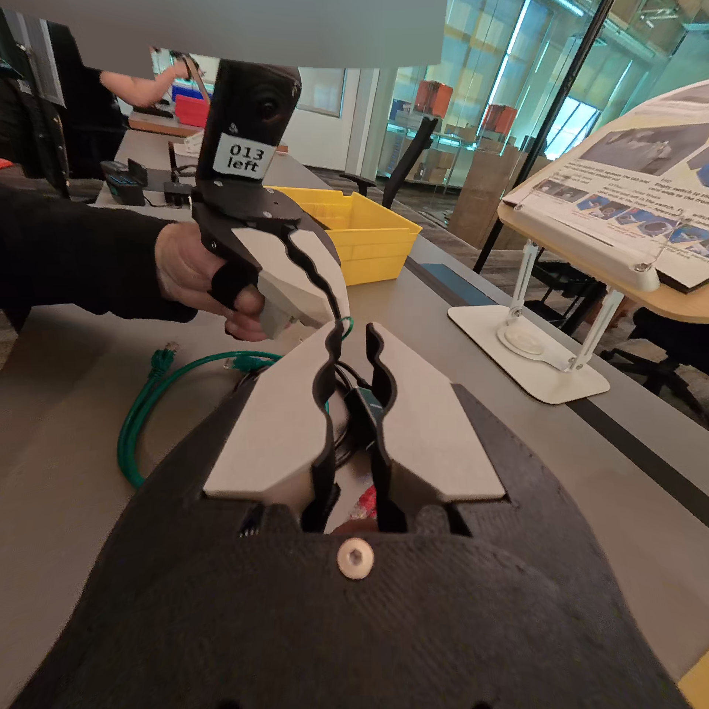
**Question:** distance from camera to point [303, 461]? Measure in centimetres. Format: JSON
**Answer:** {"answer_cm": 7.0}

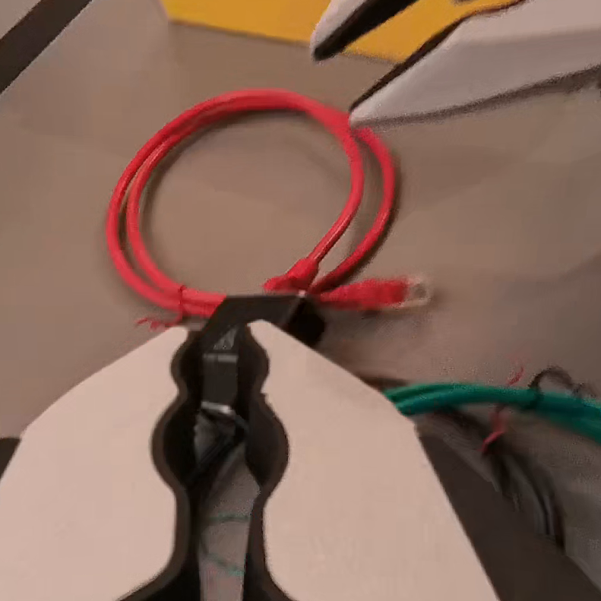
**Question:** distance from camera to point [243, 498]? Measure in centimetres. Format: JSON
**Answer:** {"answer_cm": 23.4}

